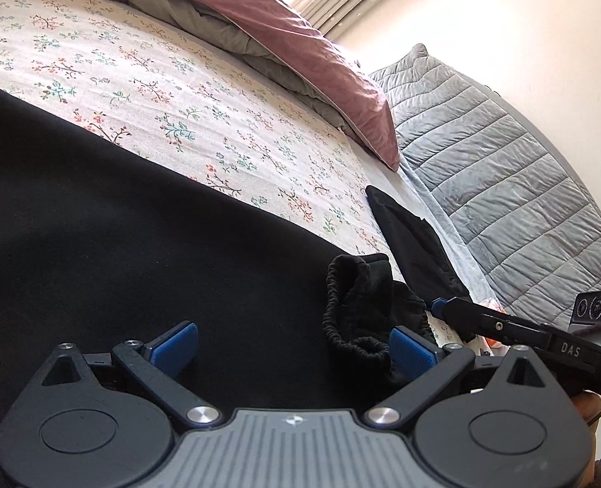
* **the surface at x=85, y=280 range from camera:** 12.4 centimeters
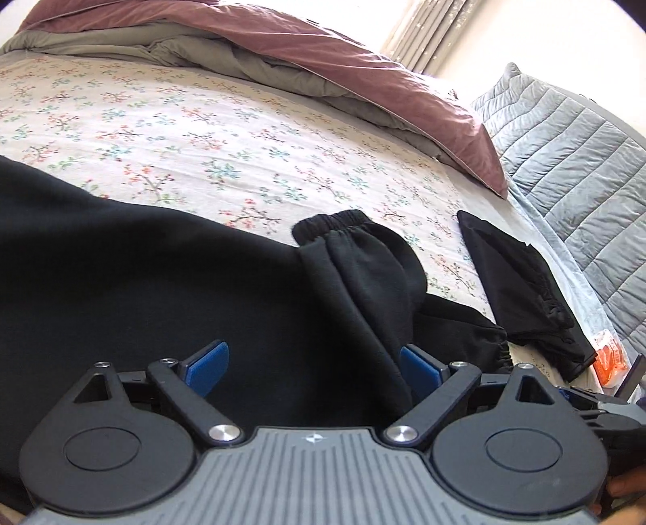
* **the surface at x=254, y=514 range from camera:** 3.9 centimeters
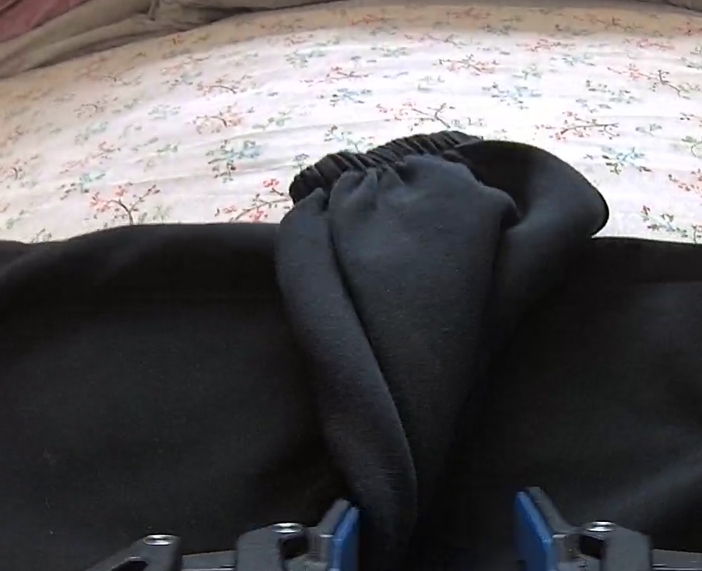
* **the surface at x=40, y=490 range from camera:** 20.2 centimeters
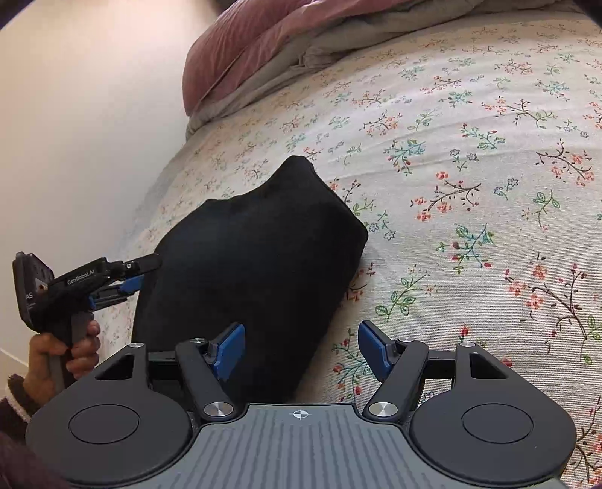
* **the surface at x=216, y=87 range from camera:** 83.0 centimeters
